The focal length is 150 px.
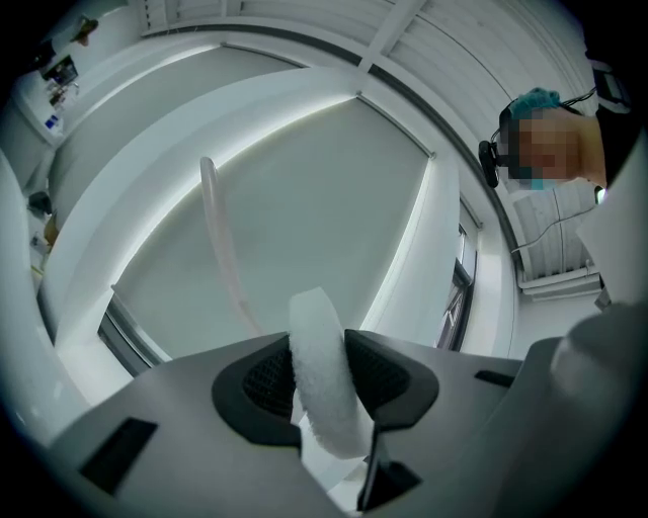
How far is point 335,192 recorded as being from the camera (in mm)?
596

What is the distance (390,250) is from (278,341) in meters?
0.631

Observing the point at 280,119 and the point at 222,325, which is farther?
the point at 280,119

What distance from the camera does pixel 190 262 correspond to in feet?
1.264

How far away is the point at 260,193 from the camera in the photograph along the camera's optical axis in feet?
1.624

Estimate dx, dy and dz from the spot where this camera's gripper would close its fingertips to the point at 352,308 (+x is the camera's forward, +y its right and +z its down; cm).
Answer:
(41.0, 9.6, 12.2)

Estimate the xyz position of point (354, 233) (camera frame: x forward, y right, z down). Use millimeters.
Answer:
(585, 122, -99)

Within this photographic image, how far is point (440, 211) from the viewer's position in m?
0.610

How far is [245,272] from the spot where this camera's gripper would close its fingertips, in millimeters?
407

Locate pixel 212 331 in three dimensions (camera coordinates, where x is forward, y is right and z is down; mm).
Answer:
(372, -330, 217)

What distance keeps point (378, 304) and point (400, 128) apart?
4.499ft

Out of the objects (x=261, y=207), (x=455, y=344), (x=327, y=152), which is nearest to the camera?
(x=261, y=207)

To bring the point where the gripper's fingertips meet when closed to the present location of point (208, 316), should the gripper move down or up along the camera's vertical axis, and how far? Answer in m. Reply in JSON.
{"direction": "down", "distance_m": 0.118}

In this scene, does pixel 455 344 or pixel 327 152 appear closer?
pixel 327 152

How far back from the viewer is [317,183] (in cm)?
57.7

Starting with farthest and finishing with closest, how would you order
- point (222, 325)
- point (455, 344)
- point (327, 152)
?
point (455, 344)
point (327, 152)
point (222, 325)

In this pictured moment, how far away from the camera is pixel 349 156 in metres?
0.673

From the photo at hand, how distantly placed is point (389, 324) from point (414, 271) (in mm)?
224

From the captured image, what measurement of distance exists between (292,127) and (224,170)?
0.397m

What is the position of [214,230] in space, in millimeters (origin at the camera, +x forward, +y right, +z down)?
(425, -348, -91)

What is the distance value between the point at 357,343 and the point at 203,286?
48.5cm

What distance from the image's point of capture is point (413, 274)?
0.534m

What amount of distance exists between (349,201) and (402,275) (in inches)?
14.57

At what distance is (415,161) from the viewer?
89.8 centimetres

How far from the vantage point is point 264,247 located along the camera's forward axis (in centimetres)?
46.7

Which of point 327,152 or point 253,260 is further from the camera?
point 327,152

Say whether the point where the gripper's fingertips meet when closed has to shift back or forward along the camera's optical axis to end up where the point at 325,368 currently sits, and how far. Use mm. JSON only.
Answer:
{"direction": "back", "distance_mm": 23}
